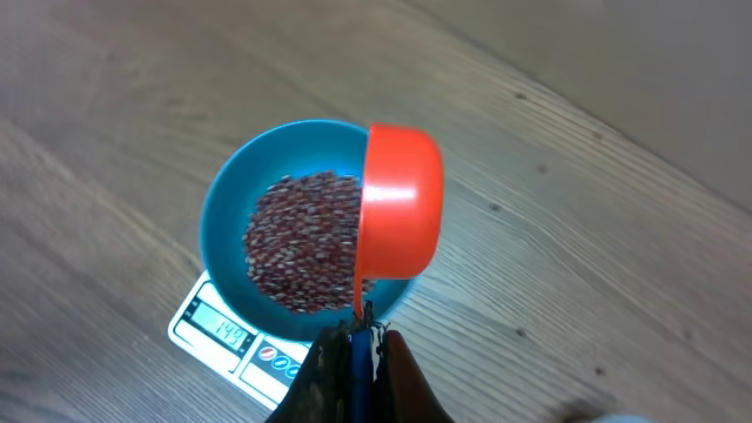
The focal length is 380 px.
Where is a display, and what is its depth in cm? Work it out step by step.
Pixel: (230, 334)
Edge pixels: (195, 309), (242, 342)
Span in pixels = √((242 − 195)² + (342 − 309)²) = 57 px
Real span ≈ 5.2 cm
Distance = focal length × real span / span in pixels = 380 × 5.2 / 57 = 34.7 cm
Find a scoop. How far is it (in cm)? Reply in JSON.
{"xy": [403, 169], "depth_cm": 13.3}
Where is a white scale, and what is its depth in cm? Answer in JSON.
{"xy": [256, 360], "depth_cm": 33.5}
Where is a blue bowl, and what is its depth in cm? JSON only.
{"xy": [307, 147], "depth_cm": 32.4}
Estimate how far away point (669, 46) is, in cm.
32.4
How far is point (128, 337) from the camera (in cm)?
34.9
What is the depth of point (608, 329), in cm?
37.4
